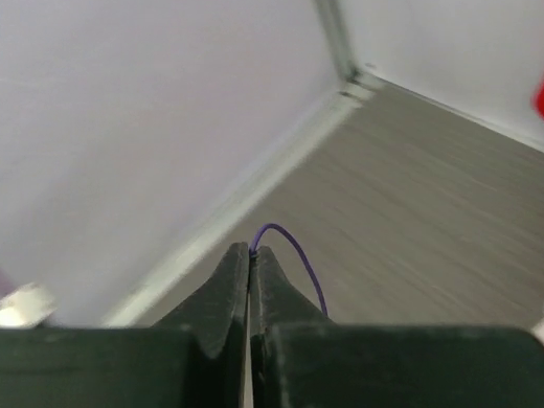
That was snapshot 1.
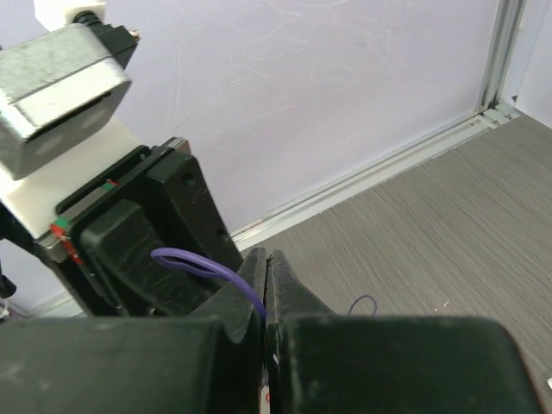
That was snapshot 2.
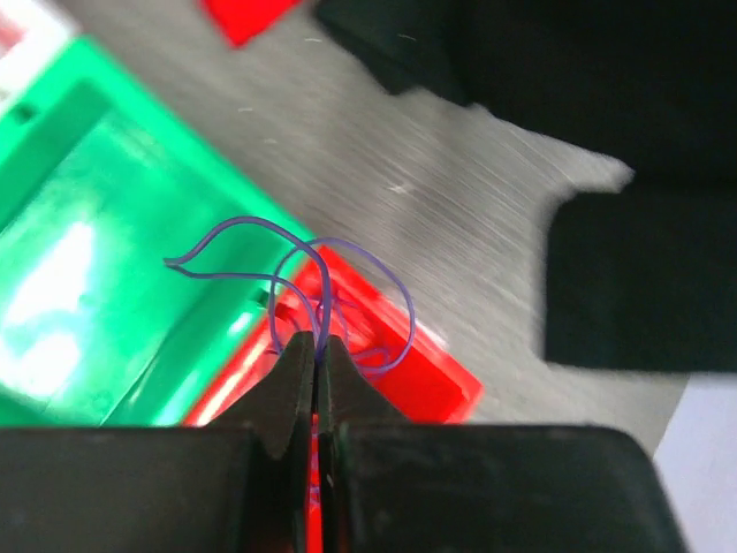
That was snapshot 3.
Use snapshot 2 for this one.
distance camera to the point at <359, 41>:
58.7 centimetres
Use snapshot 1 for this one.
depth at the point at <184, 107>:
65.1 centimetres
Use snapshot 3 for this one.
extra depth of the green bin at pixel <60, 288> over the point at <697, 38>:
6.5 centimetres
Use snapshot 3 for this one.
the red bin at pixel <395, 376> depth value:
29.3 centimetres
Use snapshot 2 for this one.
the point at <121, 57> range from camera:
12.9 centimetres
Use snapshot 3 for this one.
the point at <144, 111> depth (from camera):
18.2 centimetres
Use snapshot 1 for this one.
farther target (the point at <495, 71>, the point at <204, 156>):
The point at <204, 156>
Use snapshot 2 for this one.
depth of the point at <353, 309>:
54.7 centimetres
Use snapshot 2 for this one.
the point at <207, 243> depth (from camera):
16.8 centimetres
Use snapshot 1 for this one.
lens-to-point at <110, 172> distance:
62.8 centimetres
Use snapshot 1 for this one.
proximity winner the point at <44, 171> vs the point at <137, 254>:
The point at <44, 171>
